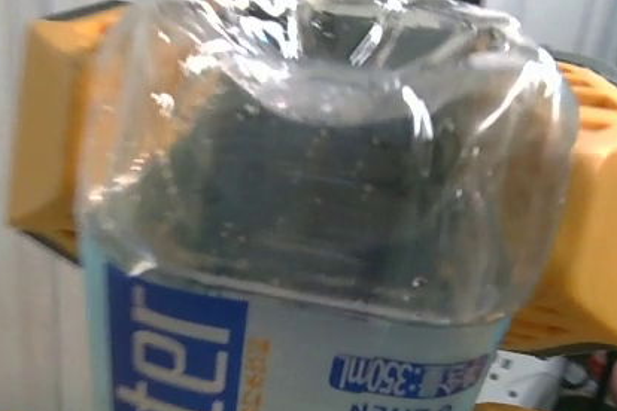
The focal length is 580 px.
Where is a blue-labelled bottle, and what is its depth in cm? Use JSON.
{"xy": [327, 169], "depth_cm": 5.5}
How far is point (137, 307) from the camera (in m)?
0.061
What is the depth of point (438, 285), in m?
0.056
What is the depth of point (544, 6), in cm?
64.2
